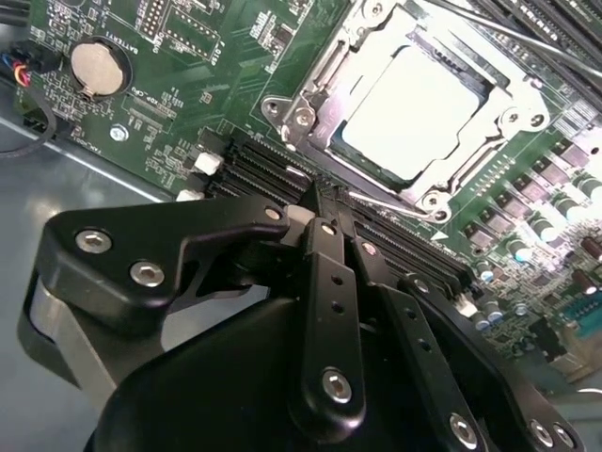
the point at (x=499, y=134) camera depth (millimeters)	153
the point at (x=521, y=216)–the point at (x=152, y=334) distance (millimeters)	172
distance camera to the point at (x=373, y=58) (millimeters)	137
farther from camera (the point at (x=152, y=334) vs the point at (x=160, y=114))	point at (x=160, y=114)
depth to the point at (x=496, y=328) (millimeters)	221
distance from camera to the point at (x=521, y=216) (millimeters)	176
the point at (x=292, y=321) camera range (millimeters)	81
